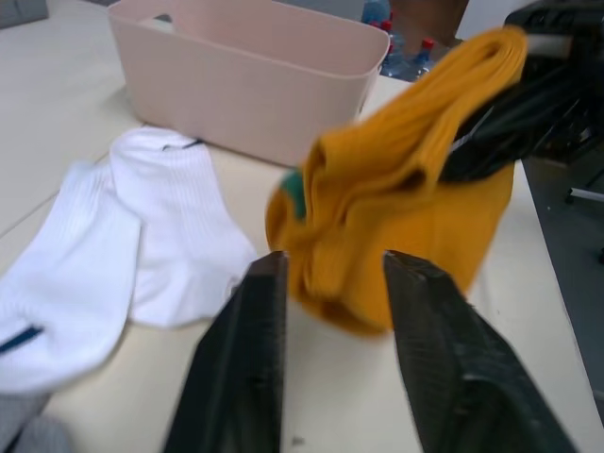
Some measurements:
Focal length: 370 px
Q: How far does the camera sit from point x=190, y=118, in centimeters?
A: 34.8 centimeters
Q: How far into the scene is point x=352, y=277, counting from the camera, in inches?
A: 4.7 inches
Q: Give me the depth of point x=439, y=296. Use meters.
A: 0.071 meters
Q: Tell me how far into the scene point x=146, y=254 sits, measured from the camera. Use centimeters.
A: 25.2 centimeters
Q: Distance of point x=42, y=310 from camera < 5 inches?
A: no
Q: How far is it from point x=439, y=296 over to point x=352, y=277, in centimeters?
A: 5.0 centimeters
